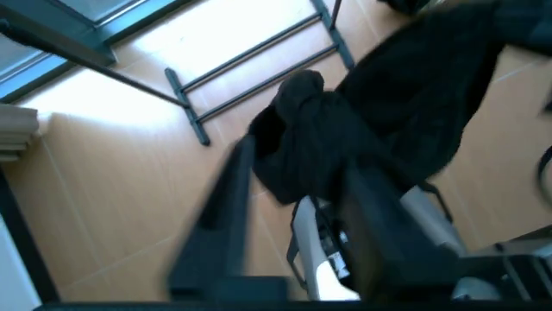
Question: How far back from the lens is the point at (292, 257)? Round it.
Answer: 105 centimetres

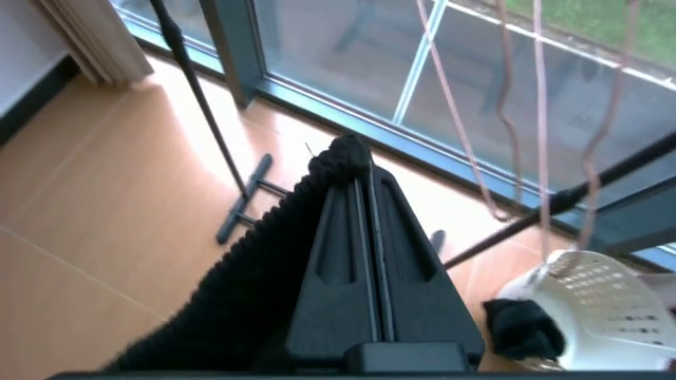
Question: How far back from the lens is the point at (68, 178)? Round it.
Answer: 134 centimetres

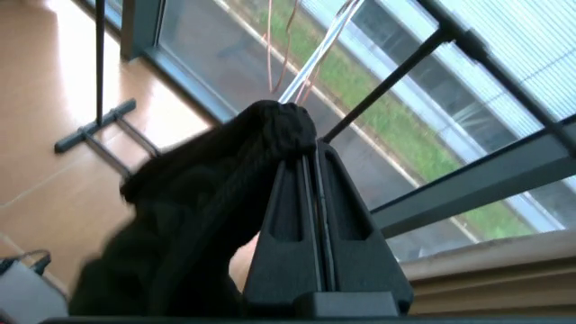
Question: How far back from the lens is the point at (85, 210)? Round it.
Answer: 112 centimetres

